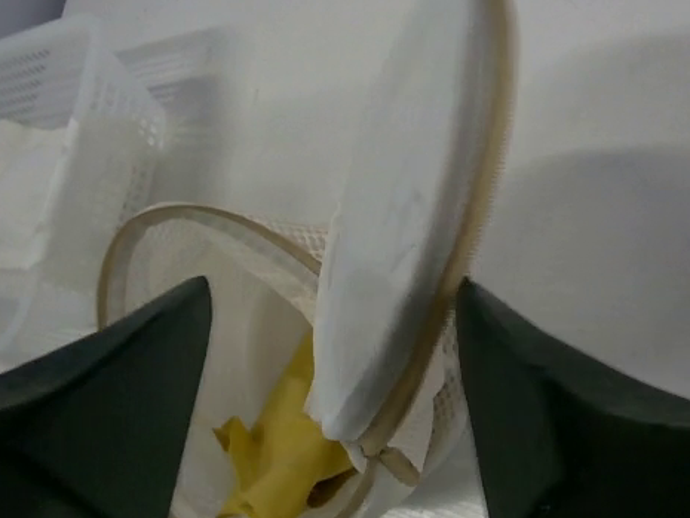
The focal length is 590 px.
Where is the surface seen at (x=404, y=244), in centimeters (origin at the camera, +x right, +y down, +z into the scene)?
(1.5, -0.4, 15.1)

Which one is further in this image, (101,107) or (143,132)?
(143,132)

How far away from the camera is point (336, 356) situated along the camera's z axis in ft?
0.572

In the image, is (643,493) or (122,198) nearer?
(643,493)

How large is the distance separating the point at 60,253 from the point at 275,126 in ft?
0.587

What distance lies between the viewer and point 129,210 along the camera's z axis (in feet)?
1.568

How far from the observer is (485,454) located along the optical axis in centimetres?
11.8

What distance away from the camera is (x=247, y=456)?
0.952 ft

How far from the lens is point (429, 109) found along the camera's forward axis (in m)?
0.154

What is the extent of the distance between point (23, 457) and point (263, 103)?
419mm

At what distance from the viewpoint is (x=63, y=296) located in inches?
16.46

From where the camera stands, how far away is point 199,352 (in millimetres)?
139

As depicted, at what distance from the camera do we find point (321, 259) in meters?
0.266

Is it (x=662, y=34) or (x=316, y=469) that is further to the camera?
(x=662, y=34)

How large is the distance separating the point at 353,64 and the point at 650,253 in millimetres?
239

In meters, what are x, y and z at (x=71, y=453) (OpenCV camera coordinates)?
(-0.036, 0.026, 0.079)

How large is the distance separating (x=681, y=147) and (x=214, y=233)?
23.3 centimetres

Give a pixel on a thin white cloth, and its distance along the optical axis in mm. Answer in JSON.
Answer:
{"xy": [21, 204], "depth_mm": 622}

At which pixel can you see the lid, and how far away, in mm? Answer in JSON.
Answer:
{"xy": [407, 227], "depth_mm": 151}
